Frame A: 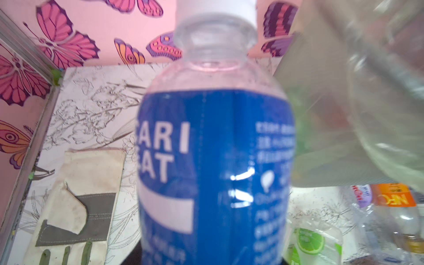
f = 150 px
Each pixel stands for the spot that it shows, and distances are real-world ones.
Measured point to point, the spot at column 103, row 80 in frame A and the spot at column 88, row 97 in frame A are 6.2 centimeters apart.
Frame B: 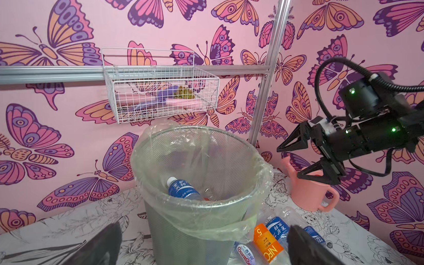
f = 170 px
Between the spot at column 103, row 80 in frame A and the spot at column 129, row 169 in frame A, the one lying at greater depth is the spot at column 103, row 80 in frame A.
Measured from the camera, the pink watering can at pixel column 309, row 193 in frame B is 60.8 centimeters away.
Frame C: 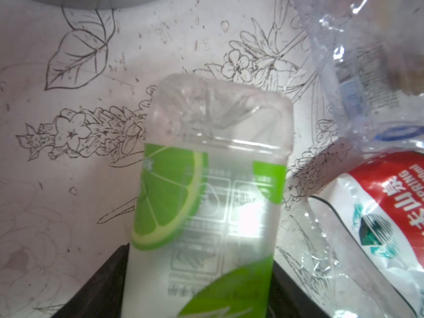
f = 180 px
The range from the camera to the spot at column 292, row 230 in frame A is 30.3 centimeters.
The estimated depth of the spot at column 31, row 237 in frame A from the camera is 26.6 centimeters.
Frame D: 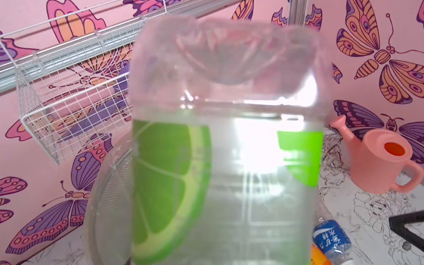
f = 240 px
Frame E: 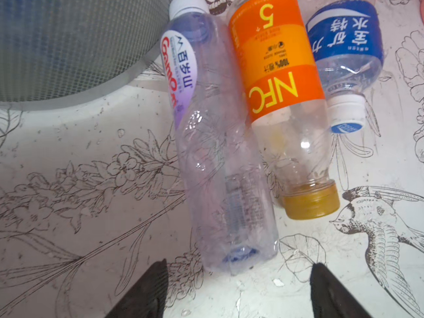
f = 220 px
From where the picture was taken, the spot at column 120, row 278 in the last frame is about 16.1 centimeters away.
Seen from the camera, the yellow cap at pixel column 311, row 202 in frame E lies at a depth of 14.3 centimeters.
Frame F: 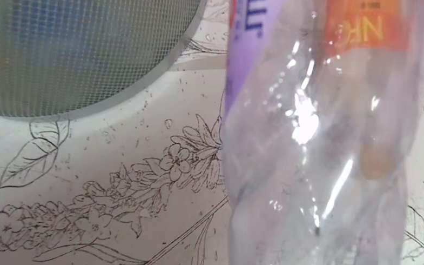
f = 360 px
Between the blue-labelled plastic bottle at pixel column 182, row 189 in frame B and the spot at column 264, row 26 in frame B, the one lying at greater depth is the spot at column 264, row 26 in frame B.
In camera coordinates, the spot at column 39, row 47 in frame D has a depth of 39.5 centimeters.
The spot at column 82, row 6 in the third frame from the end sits 40.1 centimeters from the camera.
